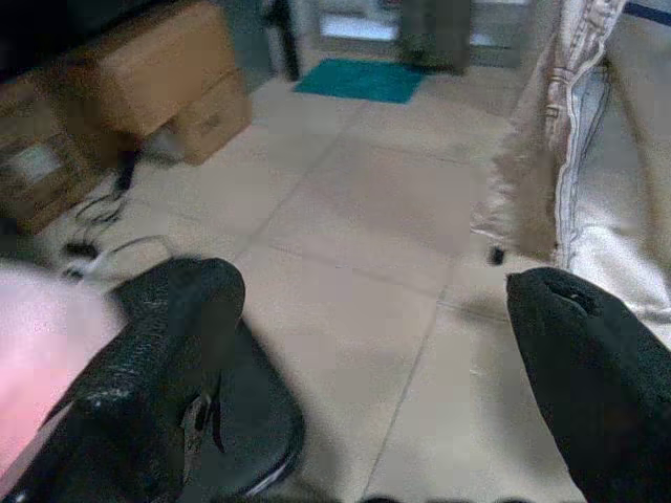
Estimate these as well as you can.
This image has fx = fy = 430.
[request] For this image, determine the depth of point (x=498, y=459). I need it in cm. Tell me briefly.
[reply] Point (x=498, y=459) has a depth from the camera of 73.4 centimetres.
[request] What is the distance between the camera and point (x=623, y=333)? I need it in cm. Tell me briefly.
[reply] Along the camera's viewing axis, point (x=623, y=333) is 6.9 centimetres out.
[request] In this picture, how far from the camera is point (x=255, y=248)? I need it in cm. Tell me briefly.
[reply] Point (x=255, y=248) has a depth from the camera of 110.5 centimetres.
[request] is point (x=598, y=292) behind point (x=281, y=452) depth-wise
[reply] no
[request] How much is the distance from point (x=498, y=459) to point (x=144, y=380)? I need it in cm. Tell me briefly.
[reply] The distance separating point (x=498, y=459) and point (x=144, y=380) is roughly 81.2 centimetres.
